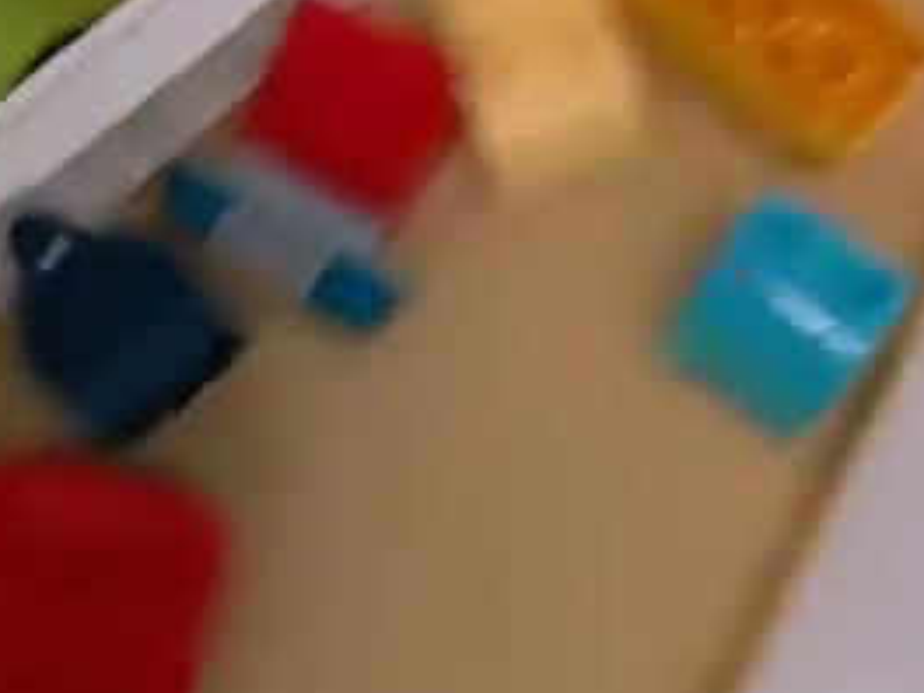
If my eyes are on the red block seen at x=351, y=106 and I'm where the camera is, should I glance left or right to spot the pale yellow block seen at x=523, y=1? right
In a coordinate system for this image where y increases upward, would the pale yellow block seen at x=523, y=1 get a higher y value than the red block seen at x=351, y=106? yes
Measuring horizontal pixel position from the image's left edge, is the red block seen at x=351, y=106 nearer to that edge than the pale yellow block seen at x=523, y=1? yes
